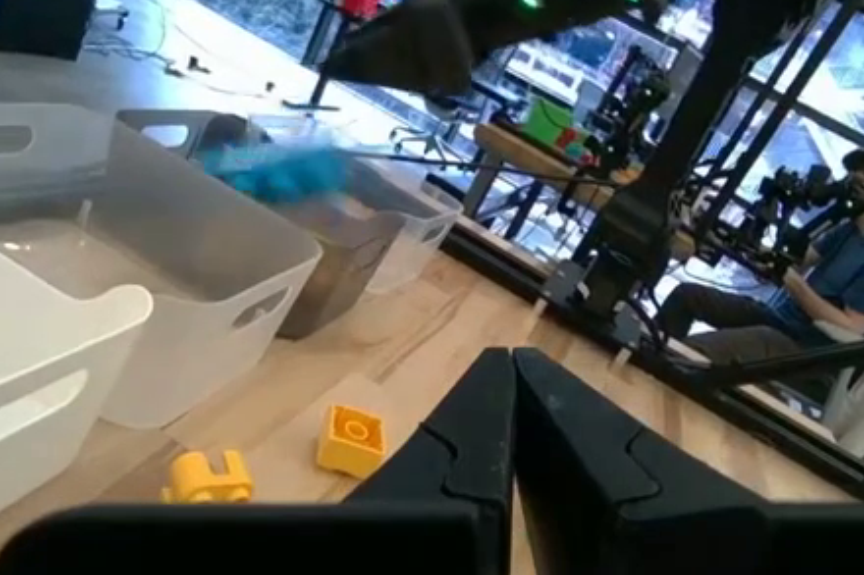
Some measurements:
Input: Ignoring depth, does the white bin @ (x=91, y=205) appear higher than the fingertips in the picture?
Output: yes
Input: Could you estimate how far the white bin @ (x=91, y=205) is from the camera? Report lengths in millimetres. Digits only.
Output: 432
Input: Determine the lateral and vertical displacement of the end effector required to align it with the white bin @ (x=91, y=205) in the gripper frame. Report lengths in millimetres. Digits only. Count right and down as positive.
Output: -263, 52
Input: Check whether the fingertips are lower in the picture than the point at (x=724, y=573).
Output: no
